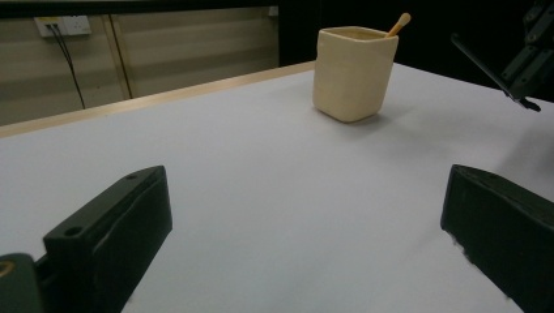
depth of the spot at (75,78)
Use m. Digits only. 1.225
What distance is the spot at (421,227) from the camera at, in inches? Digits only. 9.3
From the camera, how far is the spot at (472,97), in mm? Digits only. 491
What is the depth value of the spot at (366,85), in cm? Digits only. 35.9
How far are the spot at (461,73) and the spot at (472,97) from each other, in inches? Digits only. 20.0
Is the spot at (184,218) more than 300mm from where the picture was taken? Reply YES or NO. NO
